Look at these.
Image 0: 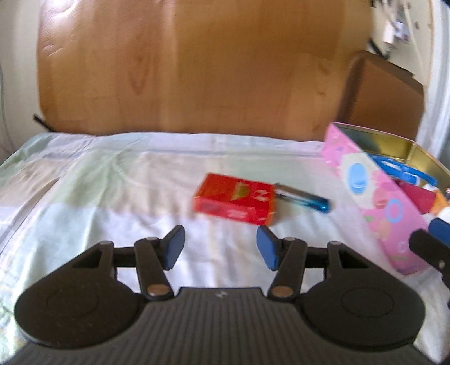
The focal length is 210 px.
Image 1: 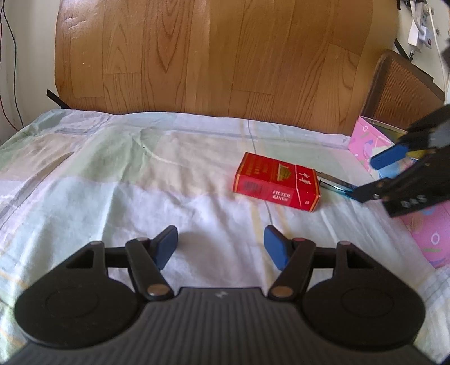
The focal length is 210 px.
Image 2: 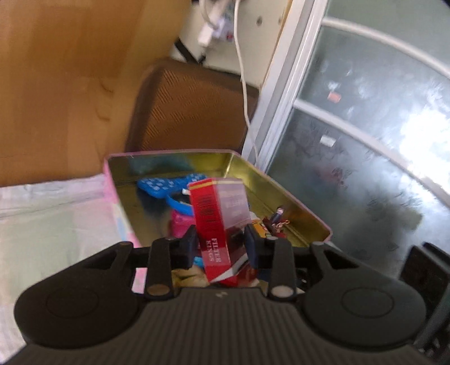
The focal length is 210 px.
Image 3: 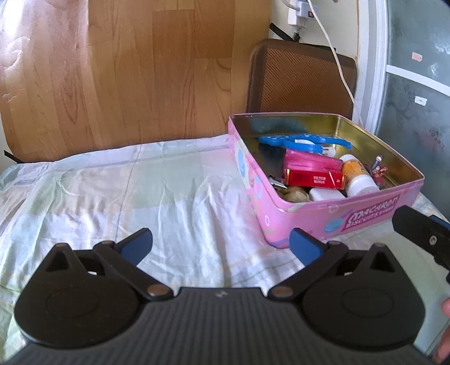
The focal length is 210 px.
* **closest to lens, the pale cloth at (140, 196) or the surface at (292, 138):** the pale cloth at (140, 196)
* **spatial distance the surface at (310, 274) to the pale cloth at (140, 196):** 29.9 centimeters
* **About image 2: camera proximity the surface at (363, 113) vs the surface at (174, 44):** the surface at (174, 44)
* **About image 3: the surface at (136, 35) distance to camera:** 33.9 centimeters
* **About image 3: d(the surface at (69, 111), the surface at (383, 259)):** 58.3 centimeters
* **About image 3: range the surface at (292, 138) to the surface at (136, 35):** 40.4 centimeters
